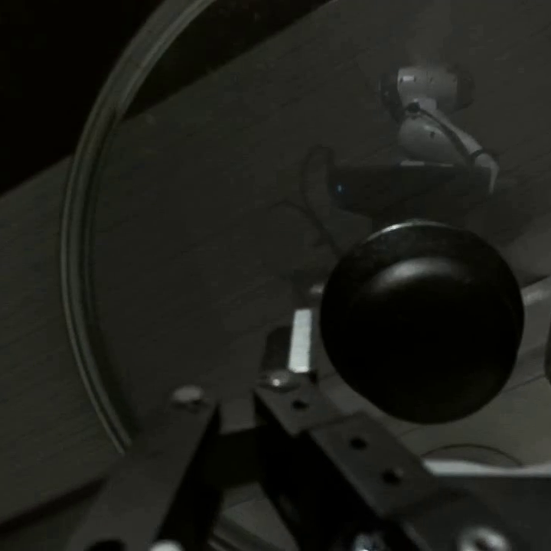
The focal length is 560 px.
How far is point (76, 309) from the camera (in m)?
0.221
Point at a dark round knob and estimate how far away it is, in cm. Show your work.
Location: (422, 299)
Opposite edges: (323, 296), (518, 345)
Size in the image = √((518 − 323)² + (345 − 296)²) = 201 px
Physical size ≈ 5.3 cm
Depth = focal length × physical size / size in the image = 560 × 5.3 / 201 = 14.8 cm
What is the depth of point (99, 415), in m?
0.229
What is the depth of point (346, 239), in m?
0.211
